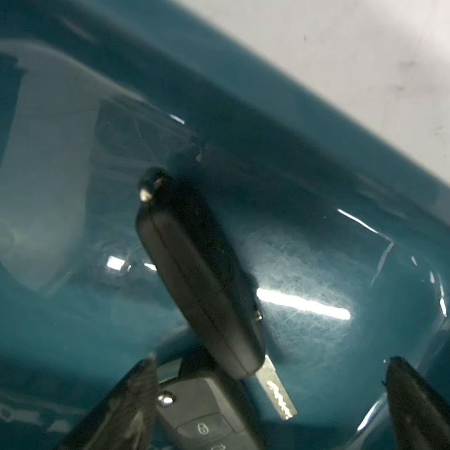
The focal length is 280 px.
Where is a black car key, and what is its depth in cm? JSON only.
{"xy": [189, 249], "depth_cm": 7.7}
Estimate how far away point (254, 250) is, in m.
0.109
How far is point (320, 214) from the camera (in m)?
0.107
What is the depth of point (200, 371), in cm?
10.9
